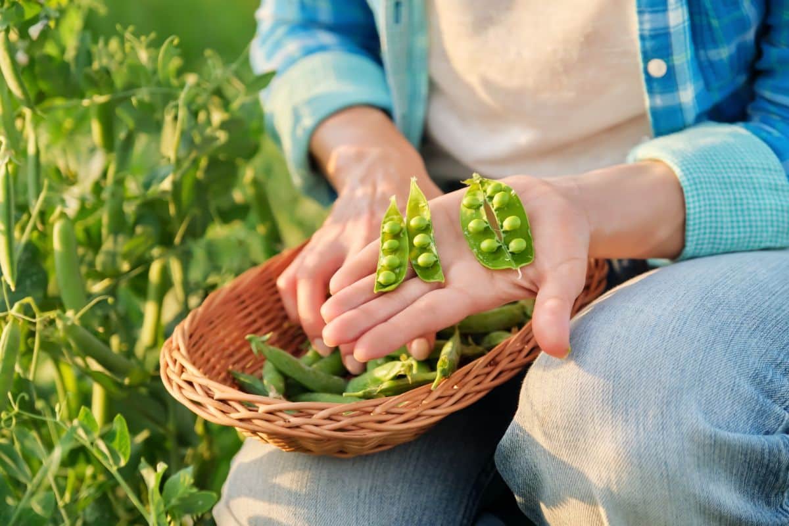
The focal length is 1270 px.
- Could you estimate how far pixel <250, 418> is from the camera (meters)? Round it.
- About 0.78 metres.
- Quick one: depth of the pea pod at <421, 237> (meters)? Round it.
- About 0.81 metres.
- how far the basket full of pods at <391, 388> from the pea pod at <421, 237>
I need it in meters. Round it.
- About 0.10 metres.
- How far is pixel <8, 405> from where the picture was taken (meters)? Round it.
- About 0.87 metres.
- Is the basket full of pods at <391, 388> less than 0.4 metres out from the lens? Yes or no?
- No.
